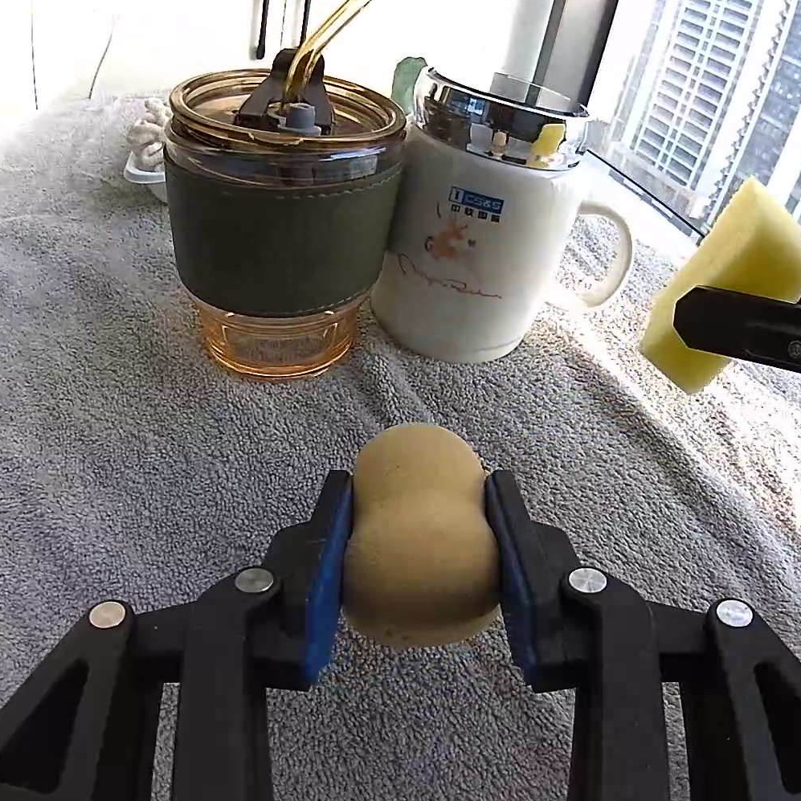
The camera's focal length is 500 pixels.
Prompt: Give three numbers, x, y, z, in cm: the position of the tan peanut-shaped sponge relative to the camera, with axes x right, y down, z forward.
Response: (0.1, 3.6, 9.4)

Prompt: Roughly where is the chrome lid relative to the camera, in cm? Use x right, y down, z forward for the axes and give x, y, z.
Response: (2.2, -8.6, 16.6)

